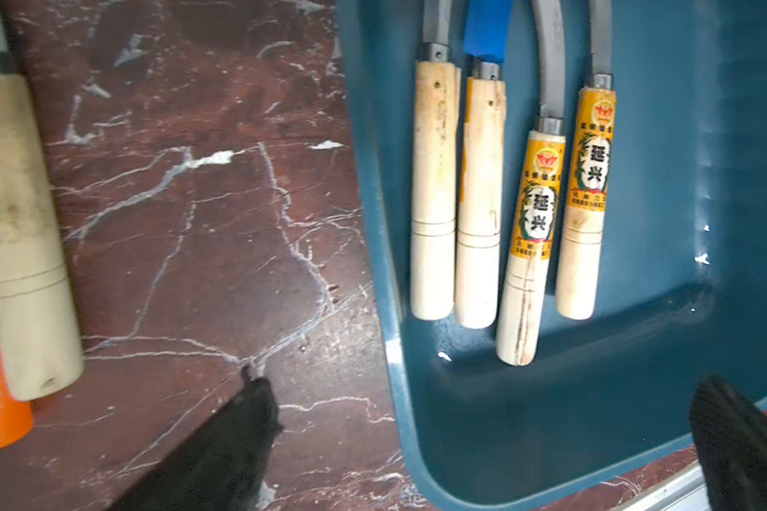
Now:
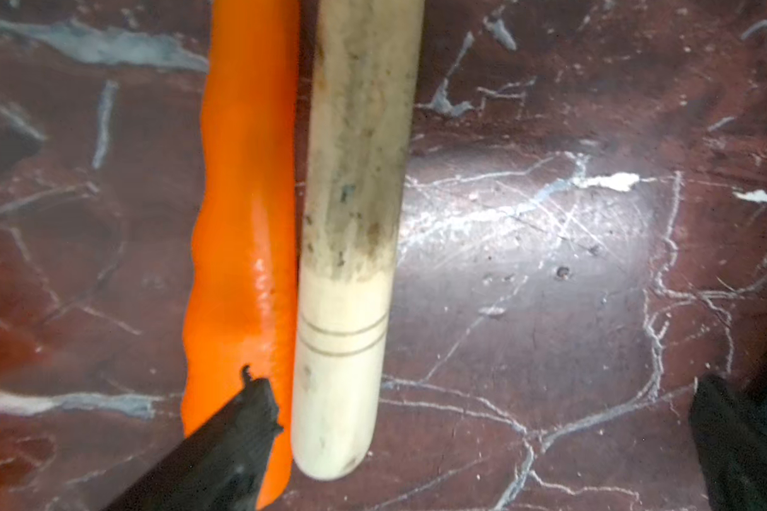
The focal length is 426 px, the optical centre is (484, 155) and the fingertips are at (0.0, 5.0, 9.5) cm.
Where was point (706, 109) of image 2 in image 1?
[257, 101]
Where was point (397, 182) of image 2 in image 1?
[26, 179]
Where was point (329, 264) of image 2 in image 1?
out of view
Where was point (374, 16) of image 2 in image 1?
out of view
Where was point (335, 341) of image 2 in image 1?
[5, 287]
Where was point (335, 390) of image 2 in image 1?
[15, 323]
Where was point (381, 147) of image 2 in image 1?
[1, 160]
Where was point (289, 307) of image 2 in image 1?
out of view
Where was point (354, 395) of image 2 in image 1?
[35, 323]
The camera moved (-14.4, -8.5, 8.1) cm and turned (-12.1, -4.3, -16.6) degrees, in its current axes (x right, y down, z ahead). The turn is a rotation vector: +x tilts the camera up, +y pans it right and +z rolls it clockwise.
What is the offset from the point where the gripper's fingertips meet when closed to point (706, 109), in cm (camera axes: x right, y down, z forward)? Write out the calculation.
Same point in image 1: (257, 101)
Lens distortion: small
Without the rotation = (257, 101) rotated by (12.1, 4.3, 16.6) degrees = (321, -51)
Parallax in x = 321 − 706 = -385 px
Pixels from centre = 321 − 484 = -163 px
Depth = (focal length × move right − pixels from centre × move ahead) ÷ parallax = (426 × (-14.4) − (-163) × 8.1) ÷ (-385) = (-6134.4 − (-1320.3)) ÷ (-385) = -4814.1 ÷ (-385) = 12.5 cm
Right of the camera = (x − centre x) × depth ÷ focal length = (706 − 484) × 12.5 ÷ 426 = 6.5 cm
Down from the camera = (y − centre y) × depth ÷ focal length = (109 − 155) × 12.5 ÷ 426 = -1.3 cm
From the fingertips = (right, down, depth) − fingertips = (6.5, -1.3, 12.5) − (0.0, 5.0, 9.5) = (6.5, -6.3, 3.0) cm
Between the fingers? no
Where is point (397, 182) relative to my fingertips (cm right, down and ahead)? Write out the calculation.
Same point in image 1: (26, 179)
Lens distortion: small
Without the rotation = (26, 179) rotated by (12.1, 4.3, 16.6) degrees = (97, -33)
Parallax in x = 97 − 397 = -300 px
Pixels from centre = 97 − 484 = -387 px
Depth = (focal length × move right − pixels from centre × move ahead) ÷ parallax = (426 × (-14.4) − (-387) × 8.1) ÷ (-300) = (-6134.4 − (-3134.7)) ÷ (-300) = -2999.7 ÷ (-300) = 10.0 cm
Right of the camera = (x − centre x) × depth ÷ focal length = (397 − 484) × 10.0 ÷ 426 = -2.0 cm
Down from the camera = (y − centre y) × depth ÷ focal length = (182 − 155) × 10.0 ÷ 426 = 0.6 cm
From the fingertips = (right, down, depth) − fingertips = (-2.0, 0.6, 10.0) − (0.0, 5.0, 9.5) = (-2.0, -4.4, 0.5) cm
Between the fingers? no
